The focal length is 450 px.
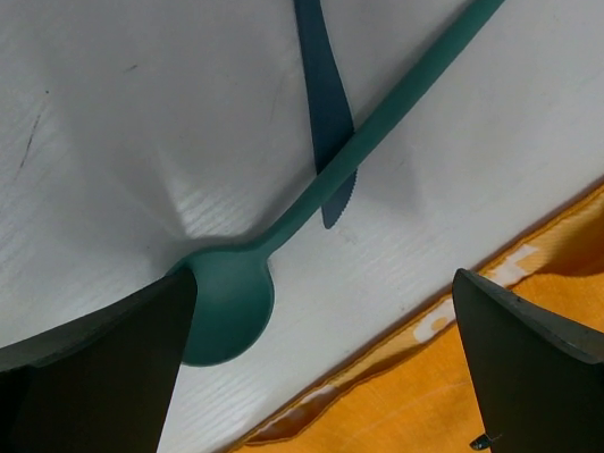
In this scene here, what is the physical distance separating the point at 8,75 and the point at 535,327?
0.446 feet

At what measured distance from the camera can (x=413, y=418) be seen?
0.779 ft

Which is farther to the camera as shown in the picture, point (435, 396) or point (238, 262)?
point (435, 396)

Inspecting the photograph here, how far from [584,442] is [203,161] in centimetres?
11.4

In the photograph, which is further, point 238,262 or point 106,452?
point 238,262

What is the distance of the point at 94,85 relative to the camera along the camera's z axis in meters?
0.118

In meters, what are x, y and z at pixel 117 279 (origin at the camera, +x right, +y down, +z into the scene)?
(-0.062, 0.018, 0.152)

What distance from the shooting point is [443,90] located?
0.139 m

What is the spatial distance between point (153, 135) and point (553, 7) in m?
0.126

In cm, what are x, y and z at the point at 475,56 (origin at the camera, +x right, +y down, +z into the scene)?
(5.4, -5.3, 13.5)

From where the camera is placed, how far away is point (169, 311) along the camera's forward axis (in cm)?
12.9

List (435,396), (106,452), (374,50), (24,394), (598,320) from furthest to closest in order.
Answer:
1. (435,396)
2. (598,320)
3. (374,50)
4. (106,452)
5. (24,394)

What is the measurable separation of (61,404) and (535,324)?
9.3 cm

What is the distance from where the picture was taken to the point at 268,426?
0.215 m

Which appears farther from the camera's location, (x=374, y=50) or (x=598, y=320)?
(x=598, y=320)

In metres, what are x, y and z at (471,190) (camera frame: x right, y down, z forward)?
(0.064, -0.014, 0.165)

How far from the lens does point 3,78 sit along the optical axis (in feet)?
0.369

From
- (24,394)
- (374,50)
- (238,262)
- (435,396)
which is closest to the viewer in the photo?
(24,394)

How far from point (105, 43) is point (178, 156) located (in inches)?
1.35

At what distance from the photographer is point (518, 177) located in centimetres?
16.6

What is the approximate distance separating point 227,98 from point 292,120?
0.020m

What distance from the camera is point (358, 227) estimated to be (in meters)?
0.162

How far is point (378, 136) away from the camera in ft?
0.453
